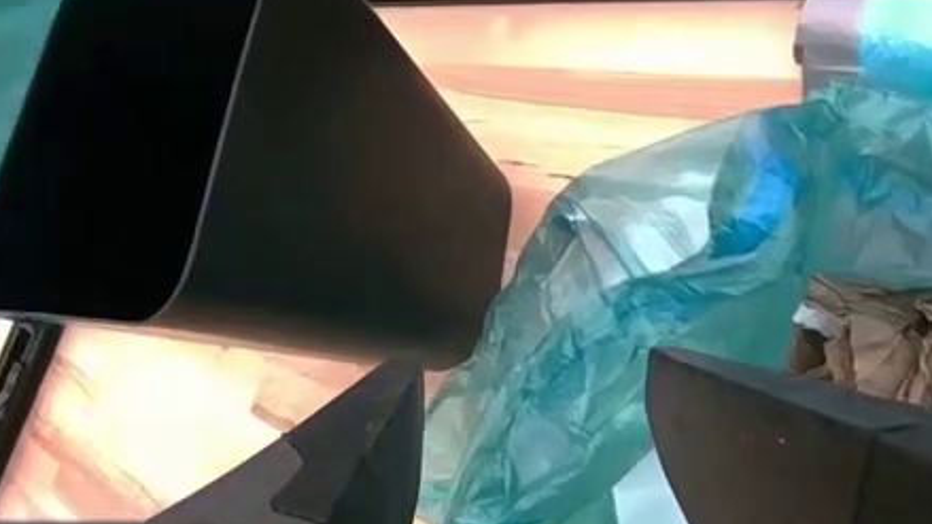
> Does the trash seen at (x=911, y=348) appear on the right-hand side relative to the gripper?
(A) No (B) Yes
B
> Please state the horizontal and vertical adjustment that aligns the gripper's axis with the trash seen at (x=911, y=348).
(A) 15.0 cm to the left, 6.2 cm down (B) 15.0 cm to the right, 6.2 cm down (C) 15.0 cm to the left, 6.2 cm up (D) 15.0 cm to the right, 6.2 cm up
B
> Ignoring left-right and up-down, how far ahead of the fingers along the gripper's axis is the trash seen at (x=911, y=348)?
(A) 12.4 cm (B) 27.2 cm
A
